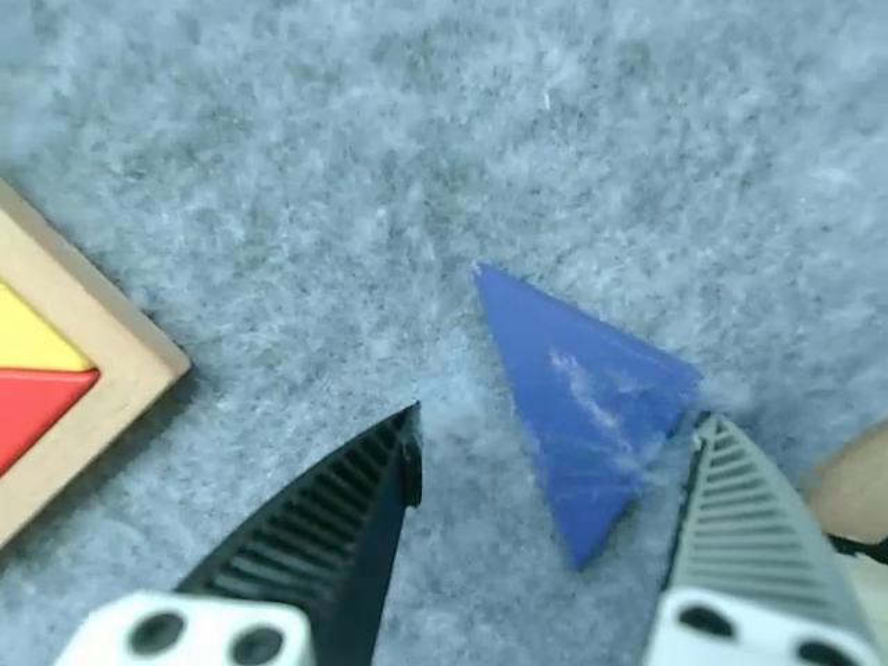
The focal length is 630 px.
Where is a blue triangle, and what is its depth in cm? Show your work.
Location: (588, 401)
Opposite edges: (522, 419), (687, 363)
Size in pixels = √((687 - 522)² + (419 - 363)²) = 174 px
Actual size ≈ 3.5 cm
Depth = focal length · actual size / size in pixels = 630 · 3.5 / 174 = 12.7 cm
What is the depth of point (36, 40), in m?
0.11
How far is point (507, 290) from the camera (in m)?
0.12
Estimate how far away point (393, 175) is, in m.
0.12
